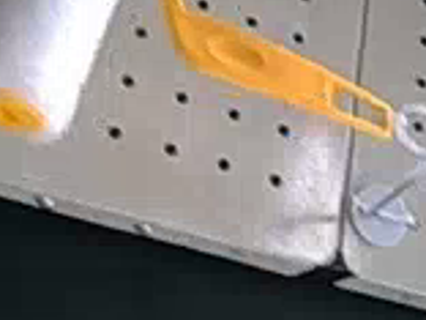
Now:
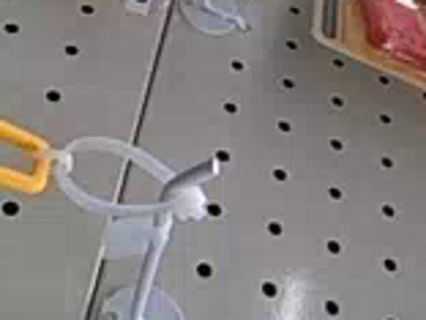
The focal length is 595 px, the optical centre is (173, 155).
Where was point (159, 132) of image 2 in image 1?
[375, 66]
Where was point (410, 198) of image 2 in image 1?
out of view
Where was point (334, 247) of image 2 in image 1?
out of view
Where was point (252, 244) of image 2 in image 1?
out of view
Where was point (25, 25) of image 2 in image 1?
out of view
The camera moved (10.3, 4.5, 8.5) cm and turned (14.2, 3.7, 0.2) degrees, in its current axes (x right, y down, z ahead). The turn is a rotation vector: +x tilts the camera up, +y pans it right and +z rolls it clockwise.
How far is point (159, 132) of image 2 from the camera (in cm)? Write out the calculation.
In image 1: (375, 66)
Lens distortion: small
Corrected for the turn = (375, 66) rotated by (-14.2, -3.7, -0.2) degrees = (332, 214)
Parallax in x = 332 − 159 = 173 px
Pixels from centre = 332 − 173 = 159 px
Depth = (focal length × move right − pixels from centre × move ahead) ÷ parallax = (595 × 10.3 − 159 × 8.5) ÷ 173 = (6128.5 − 1351.5) ÷ 173 = 4777 ÷ 173 = 27.6 cm
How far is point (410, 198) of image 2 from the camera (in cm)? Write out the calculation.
In image 1: out of view, so can't triangulate
Depth by eye ≈ 30.2 cm
